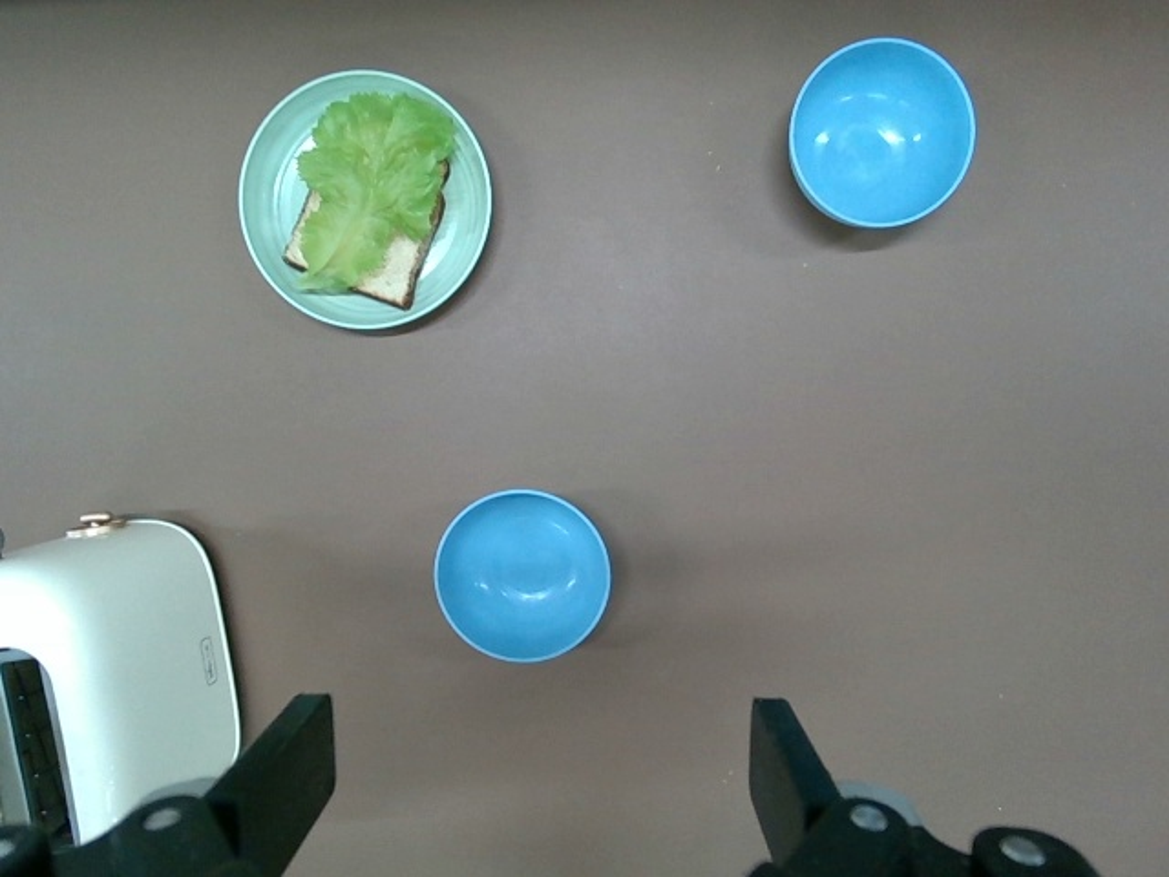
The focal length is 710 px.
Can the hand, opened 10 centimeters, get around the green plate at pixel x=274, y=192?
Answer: No
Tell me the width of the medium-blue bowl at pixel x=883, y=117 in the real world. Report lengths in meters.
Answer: 0.131 meters
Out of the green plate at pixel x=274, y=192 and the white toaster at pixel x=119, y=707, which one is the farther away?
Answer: The green plate
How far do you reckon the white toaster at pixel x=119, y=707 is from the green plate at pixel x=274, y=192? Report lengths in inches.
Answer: 15.4 inches
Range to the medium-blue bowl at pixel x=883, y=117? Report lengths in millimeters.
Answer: 547 millimeters
